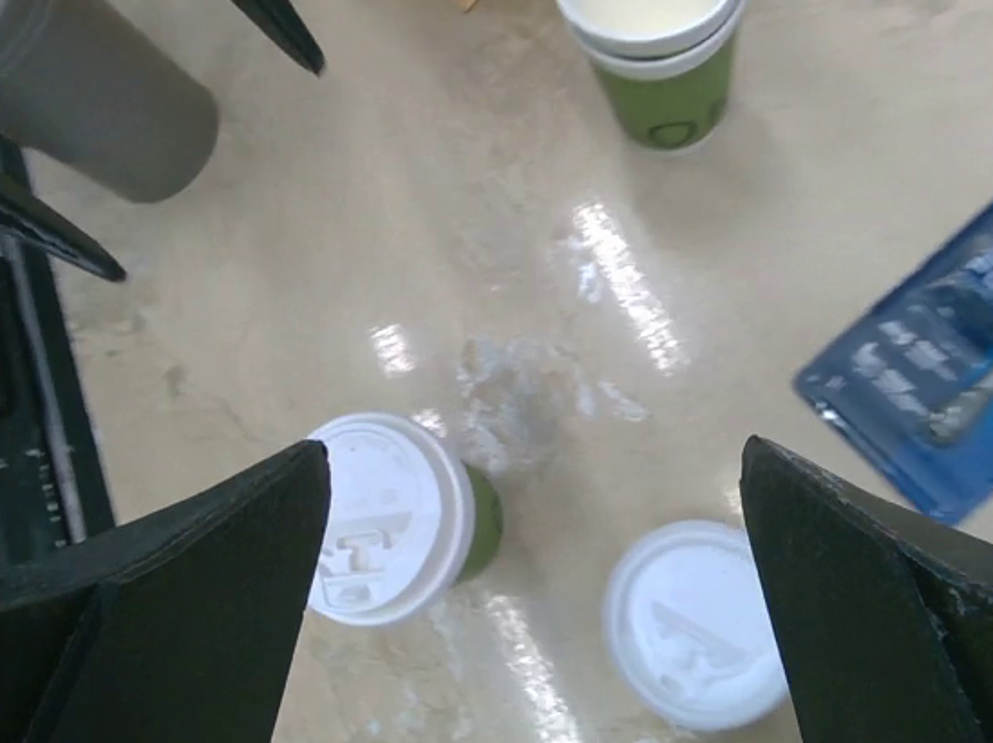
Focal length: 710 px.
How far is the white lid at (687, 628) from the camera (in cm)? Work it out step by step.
Real size ≈ 9.4 cm
Endpoints: (661, 528), (715, 731)
Size in pixels = √((715 - 661)² + (731 - 528)²) = 210 px
Depth = focal length × real size / size in pixels = 710 × 9.4 / 210 = 31.8 cm
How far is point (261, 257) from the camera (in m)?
0.484
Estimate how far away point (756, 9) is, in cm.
43.5
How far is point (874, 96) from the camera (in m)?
0.403
